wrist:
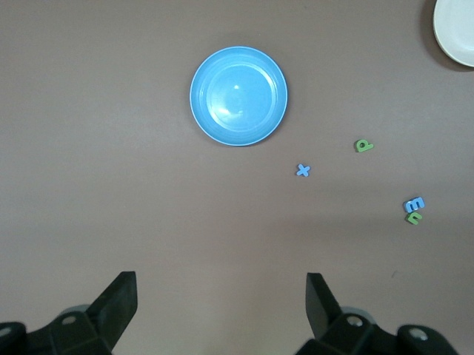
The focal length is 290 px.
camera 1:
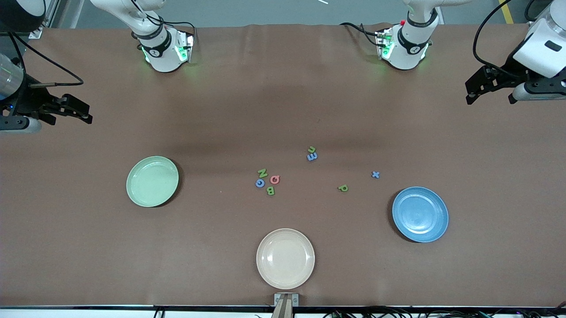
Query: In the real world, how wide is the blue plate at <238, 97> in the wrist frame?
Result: 0.200m
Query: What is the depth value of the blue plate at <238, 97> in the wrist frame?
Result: 0.602m
